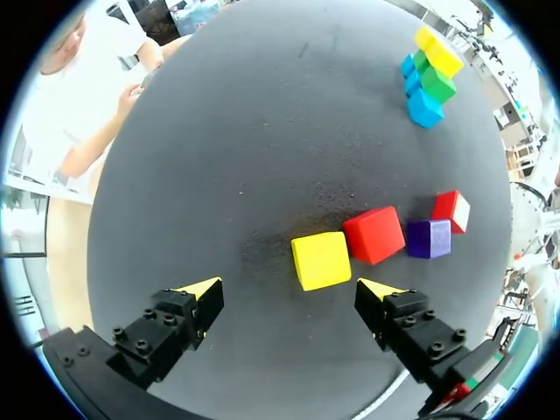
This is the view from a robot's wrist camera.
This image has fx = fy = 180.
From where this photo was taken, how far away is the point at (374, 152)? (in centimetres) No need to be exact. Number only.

14

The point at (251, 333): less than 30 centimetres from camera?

Yes.

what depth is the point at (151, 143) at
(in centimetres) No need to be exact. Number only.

13

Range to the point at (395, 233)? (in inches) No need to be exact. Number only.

4

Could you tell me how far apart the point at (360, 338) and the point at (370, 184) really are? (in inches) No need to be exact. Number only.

5

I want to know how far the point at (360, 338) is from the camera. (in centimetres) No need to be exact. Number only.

13

